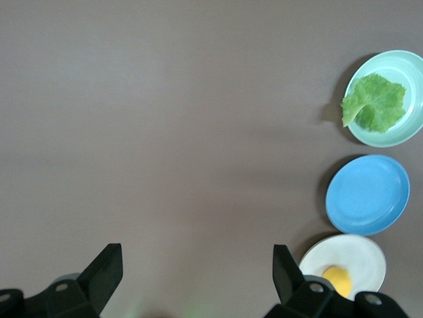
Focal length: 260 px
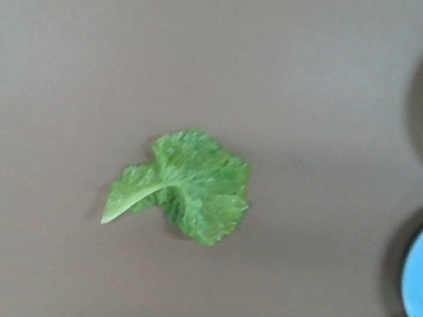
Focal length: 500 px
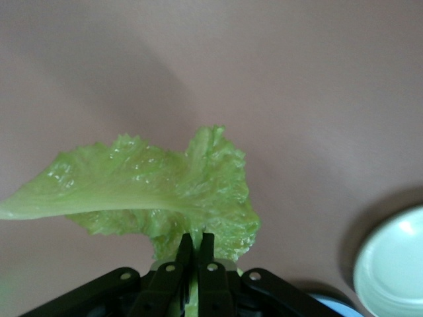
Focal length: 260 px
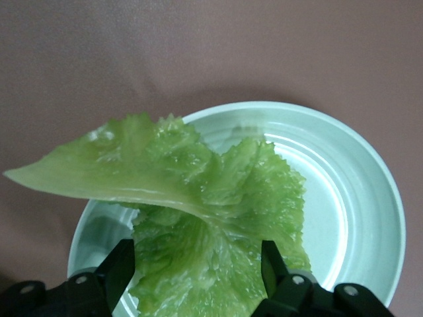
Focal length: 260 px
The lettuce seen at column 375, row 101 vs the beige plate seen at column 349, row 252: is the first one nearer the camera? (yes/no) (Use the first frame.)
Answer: yes
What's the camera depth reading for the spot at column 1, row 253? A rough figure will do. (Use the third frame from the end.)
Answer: roughly 0.53m
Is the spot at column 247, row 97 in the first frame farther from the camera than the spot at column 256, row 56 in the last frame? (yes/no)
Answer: yes
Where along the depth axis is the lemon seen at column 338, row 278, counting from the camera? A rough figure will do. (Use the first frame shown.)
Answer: roughly 0.62m
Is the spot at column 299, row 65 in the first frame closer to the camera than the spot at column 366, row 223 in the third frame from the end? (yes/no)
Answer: yes
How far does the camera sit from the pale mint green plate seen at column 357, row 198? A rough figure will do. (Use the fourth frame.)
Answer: roughly 0.16m
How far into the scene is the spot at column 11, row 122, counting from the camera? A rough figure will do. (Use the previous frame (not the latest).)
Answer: roughly 0.32m
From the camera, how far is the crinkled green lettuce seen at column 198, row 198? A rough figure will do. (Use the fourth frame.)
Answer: roughly 0.13m
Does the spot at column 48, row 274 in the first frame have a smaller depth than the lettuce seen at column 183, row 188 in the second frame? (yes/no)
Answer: no
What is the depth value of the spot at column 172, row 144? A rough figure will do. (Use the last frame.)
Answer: roughly 0.12m
